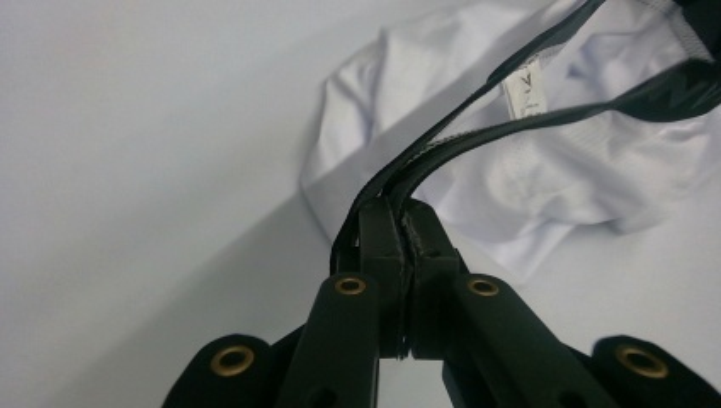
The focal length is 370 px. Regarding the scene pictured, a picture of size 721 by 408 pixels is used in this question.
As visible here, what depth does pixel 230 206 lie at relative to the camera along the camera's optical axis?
0.184 meters

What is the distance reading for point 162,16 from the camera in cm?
23.1

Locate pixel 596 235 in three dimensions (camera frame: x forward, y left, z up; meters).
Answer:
(0.223, -0.143, -0.019)

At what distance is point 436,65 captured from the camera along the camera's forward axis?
24.3 cm

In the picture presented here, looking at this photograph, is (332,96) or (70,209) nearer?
(70,209)

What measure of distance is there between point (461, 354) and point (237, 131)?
17.6 centimetres

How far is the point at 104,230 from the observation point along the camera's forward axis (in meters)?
0.167

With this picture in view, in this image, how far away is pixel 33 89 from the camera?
0.191m

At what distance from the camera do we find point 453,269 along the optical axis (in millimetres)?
79

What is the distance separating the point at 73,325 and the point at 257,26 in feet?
0.650

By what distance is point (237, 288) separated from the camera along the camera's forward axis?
0.551 feet

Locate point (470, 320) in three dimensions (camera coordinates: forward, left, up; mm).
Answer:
(64, -19, -20)

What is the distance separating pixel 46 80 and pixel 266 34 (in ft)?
0.405

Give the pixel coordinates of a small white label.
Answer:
(522, 84)

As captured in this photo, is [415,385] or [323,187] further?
[323,187]

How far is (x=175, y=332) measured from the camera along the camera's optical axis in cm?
15.5

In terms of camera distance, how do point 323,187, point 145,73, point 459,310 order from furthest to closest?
point 145,73, point 323,187, point 459,310

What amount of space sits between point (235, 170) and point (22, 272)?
3.83 inches
